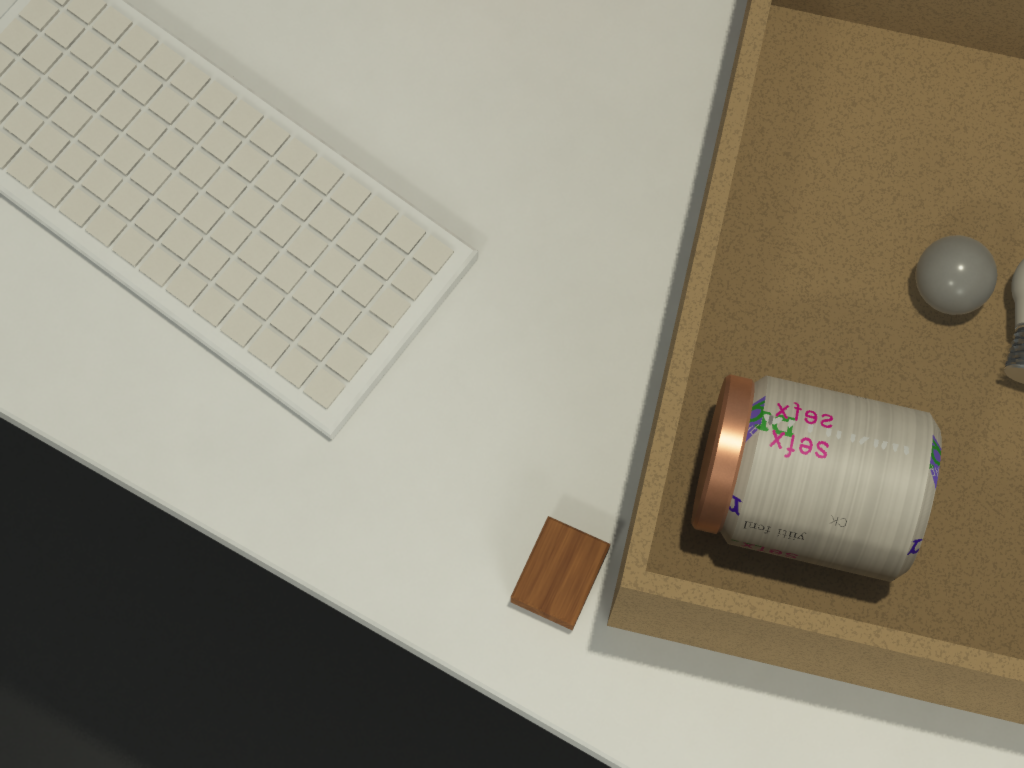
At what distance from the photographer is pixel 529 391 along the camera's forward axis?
3.340 ft

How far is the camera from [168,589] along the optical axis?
1.923 m

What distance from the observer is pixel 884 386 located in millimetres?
1016

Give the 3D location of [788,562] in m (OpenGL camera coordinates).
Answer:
(0.146, -0.094, -0.990)

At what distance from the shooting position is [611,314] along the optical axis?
103.0 centimetres

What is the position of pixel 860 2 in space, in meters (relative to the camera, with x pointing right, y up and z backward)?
(0.195, 0.214, -1.053)

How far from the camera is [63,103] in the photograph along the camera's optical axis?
1.048 meters

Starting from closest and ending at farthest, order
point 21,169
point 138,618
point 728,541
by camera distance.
point 728,541 → point 21,169 → point 138,618

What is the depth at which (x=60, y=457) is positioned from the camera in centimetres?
196.0

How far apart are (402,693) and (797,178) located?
3.229 feet

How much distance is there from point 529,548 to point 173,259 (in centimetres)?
24.8

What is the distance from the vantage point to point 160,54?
1.053 metres

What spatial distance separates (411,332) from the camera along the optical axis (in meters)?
1.014

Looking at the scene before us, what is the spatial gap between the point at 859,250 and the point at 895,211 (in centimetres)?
3.1

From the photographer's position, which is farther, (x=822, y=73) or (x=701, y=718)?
(x=822, y=73)

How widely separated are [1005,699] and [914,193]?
0.293m

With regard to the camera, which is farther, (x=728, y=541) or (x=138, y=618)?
(x=138, y=618)
